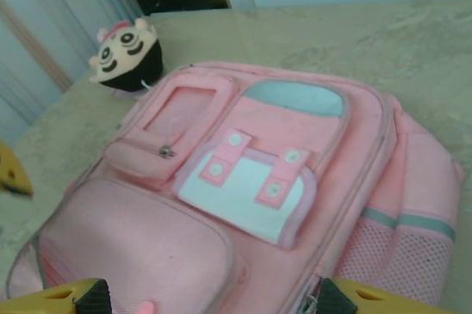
If the robot was trying to centre the grey-green trim strip at column 412, row 220, did its aim overshoot to the left?
Answer: Yes.
Where should a robot be, left or right of the grey-green trim strip at column 412, row 220, to push it away from the side edge of the picture it's nearest?
Answer: Right.
